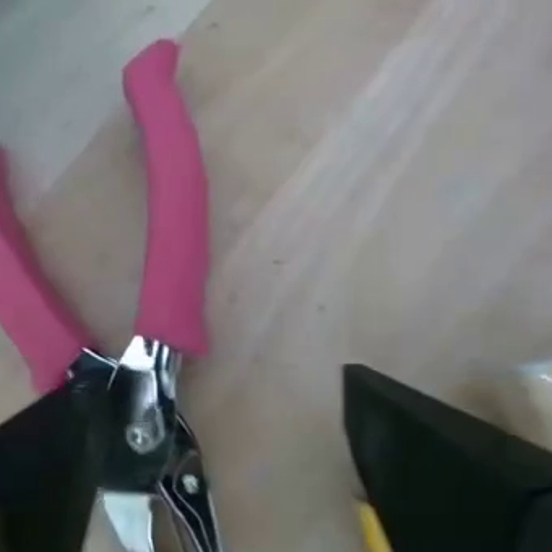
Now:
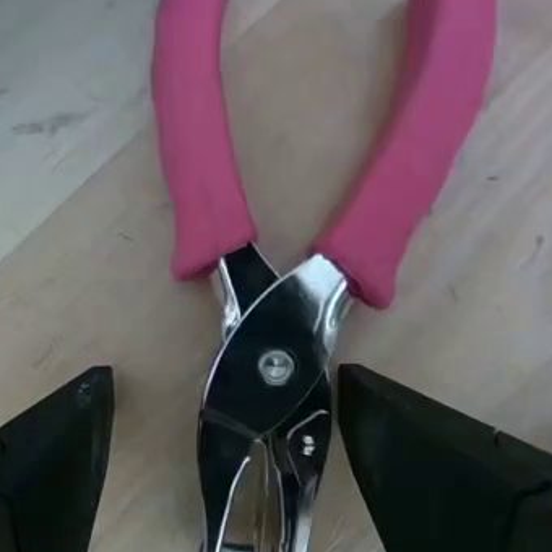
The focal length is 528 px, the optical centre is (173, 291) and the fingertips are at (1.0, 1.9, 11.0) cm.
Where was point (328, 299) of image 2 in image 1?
[158, 366]
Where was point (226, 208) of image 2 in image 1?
[51, 333]
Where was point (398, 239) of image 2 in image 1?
[193, 310]
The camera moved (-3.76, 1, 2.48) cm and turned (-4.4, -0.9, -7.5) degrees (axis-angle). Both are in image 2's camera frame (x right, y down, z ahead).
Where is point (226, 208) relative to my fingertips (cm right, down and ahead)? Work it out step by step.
In image 1: (51, 333)
Lens distortion: small
With the camera's turn undone = (51, 333) rotated by (4.4, 0.9, 7.5) degrees = (58, 277)
Shift in x = 58 − 226 = -168 px
Pixels from centre = 58 − 173 = -115 px
Depth = (focal length × move right − pixels from centre × move ahead) ÷ shift = (528 × (-3.76) − (-115) × 2.48) ÷ (-168) = (-1985.28 − (-285.2)) ÷ (-168) = -1700.08 ÷ (-168) = 10.1 cm
Right of the camera = (x − centre x) × depth ÷ focal length = (226 − 173) × 10.1 ÷ 528 = 1.0 cm
Down from the camera = (y − centre y) × depth ÷ focal length = (208 − 291) × 10.1 ÷ 528 = -1.6 cm
Offset = (right, down, depth) − fingertips = (1.0, -1.6, 10.1) − (1.0, 1.9, 11.0) = (0.0, -3.5, -0.9) cm
Is that point where the fingertips would close? no
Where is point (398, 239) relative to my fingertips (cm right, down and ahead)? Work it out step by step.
In image 1: (193, 310)
Lens distortion: small
With the camera's turn undone = (193, 310) rotated by (4.4, 0.9, 7.5) degrees = (201, 273)
Shift in x = 201 − 398 = -197 px
Pixels from centre = 201 − 173 = 28 px
Depth = (focal length × move right − pixels from centre × move ahead) ÷ shift = (528 × (-3.76) − 28 × 2.48) ÷ (-197) = (-1985.28 − 69.44) ÷ (-197) = -2054.72 ÷ (-197) = 10.4 cm
Right of the camera = (x − centre x) × depth ÷ focal length = (398 − 173) × 10.4 ÷ 528 = 4.4 cm
Down from the camera = (y − centre y) × depth ÷ focal length = (239 − 291) × 10.4 ÷ 528 = -1.0 cm
Offset = (right, down, depth) − fingertips = (4.4, -1.0, 10.4) − (1.0, 1.9, 11.0) = (3.4, -2.9, -0.6) cm
Is that point where the fingertips would close? no
